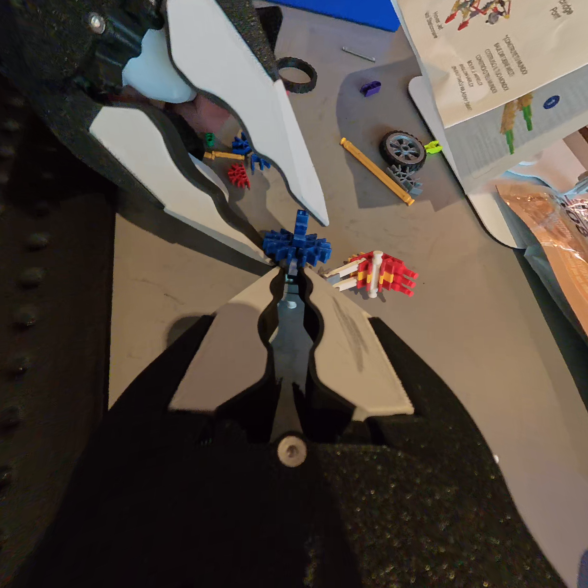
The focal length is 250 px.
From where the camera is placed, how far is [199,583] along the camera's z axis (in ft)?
0.120

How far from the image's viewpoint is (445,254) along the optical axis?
0.670 feet

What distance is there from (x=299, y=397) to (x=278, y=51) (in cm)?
34.1

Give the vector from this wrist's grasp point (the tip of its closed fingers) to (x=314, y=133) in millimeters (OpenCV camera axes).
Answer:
(19, -134, 77)

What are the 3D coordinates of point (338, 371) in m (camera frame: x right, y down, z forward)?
(0.013, 0.023, 0.073)

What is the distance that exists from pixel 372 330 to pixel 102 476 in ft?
0.267

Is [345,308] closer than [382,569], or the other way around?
[382,569]

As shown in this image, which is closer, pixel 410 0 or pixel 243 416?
pixel 243 416

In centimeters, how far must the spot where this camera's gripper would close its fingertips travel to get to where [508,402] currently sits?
17.1

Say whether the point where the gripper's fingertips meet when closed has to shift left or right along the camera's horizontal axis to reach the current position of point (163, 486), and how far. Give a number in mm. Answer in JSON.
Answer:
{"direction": "left", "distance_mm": 25}

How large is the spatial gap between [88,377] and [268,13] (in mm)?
348

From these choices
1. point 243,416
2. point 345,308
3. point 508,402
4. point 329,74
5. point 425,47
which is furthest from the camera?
point 329,74

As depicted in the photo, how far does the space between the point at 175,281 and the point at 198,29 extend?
12.1 cm

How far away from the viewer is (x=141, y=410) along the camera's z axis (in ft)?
0.206

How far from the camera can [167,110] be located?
143 millimetres

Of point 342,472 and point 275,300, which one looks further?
point 275,300

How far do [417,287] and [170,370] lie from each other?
0.177 metres

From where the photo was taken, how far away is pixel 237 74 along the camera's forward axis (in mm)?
95

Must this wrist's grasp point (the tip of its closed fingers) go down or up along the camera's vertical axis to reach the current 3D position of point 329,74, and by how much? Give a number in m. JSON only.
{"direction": "up", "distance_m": 0.219}

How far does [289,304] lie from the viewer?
166 mm

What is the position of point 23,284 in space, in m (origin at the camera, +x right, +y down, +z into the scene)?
(-0.138, -0.005, 0.126)

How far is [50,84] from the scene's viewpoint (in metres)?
0.099

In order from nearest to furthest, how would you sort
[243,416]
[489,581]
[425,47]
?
1. [489,581]
2. [243,416]
3. [425,47]

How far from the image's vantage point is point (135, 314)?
5.92 inches

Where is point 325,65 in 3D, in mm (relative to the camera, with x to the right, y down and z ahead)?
(34, -248, 268)

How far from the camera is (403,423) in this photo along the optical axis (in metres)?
0.061

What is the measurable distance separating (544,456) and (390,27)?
1.519ft
